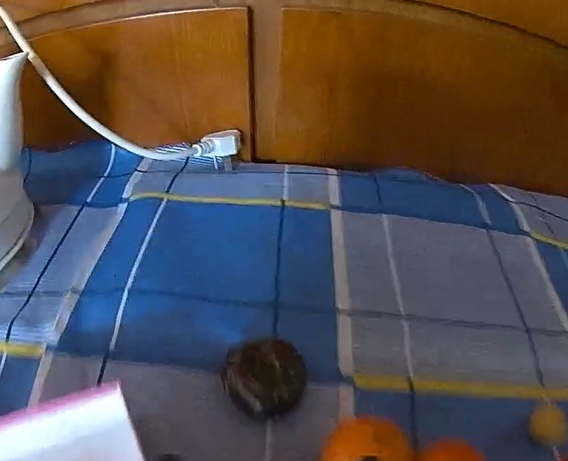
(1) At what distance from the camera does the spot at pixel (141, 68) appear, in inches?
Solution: 14 in.
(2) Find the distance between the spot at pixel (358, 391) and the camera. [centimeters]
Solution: 22 cm.
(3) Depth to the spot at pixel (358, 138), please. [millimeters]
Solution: 406 mm.
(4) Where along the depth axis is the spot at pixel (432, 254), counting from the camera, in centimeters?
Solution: 31 cm.
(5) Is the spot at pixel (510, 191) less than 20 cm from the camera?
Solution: No.
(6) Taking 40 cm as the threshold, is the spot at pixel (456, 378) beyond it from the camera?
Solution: No.
